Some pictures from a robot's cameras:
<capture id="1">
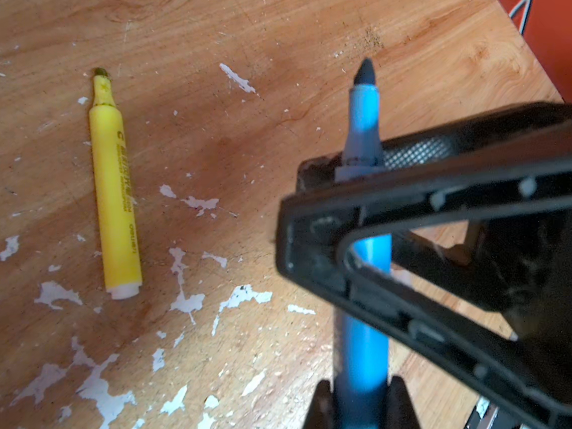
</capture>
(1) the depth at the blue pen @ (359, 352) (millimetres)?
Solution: About 82 mm from the camera.
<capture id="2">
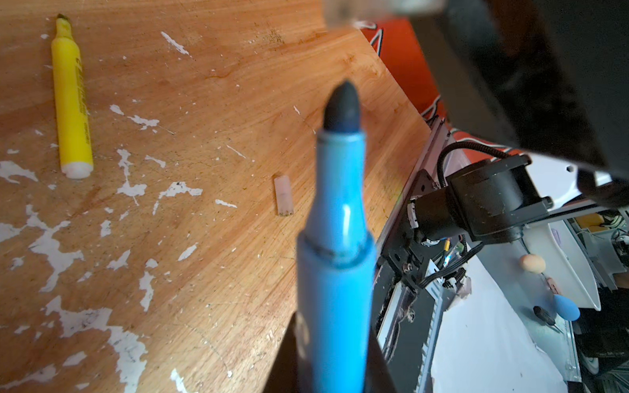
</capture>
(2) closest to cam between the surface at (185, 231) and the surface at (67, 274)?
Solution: The surface at (67, 274) is closer to the camera.
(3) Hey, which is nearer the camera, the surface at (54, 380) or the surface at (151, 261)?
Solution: The surface at (54, 380) is in front.
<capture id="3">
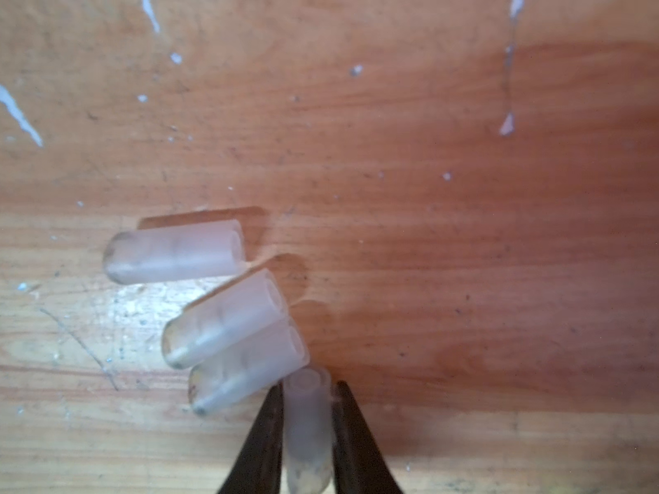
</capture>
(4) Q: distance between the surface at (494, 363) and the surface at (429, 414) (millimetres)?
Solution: Somewhere around 28 mm.
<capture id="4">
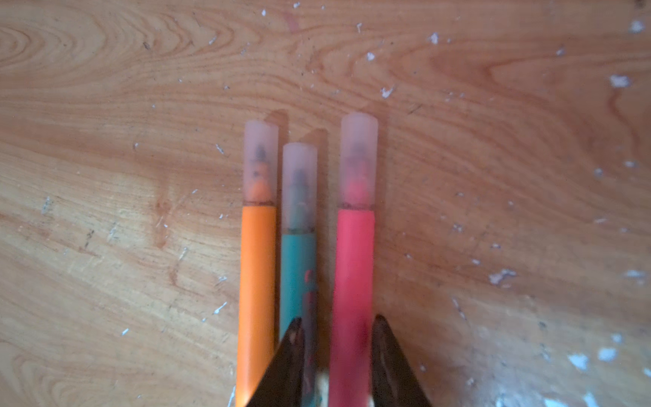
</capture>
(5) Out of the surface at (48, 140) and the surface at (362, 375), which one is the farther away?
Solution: My answer is the surface at (48, 140).
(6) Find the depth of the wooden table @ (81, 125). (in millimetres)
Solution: The depth is 170 mm.
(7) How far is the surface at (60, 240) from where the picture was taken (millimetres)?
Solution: The camera is 172 mm from the surface at (60, 240).
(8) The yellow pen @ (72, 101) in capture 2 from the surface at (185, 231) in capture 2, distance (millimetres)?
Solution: roughly 111 mm
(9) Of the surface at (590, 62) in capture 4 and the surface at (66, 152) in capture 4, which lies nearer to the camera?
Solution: I'd say the surface at (590, 62) in capture 4.
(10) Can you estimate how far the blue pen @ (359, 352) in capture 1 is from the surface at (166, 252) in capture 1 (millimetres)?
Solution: 157 mm
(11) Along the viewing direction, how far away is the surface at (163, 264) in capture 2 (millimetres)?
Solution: The depth is 197 mm.
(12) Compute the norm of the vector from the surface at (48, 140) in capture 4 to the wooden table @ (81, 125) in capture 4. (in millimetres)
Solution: Straight line: 34 mm.
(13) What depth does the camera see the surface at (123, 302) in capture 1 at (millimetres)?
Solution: Roughly 202 mm from the viewpoint.
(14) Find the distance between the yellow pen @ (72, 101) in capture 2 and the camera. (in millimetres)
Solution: Estimated at 181 mm.
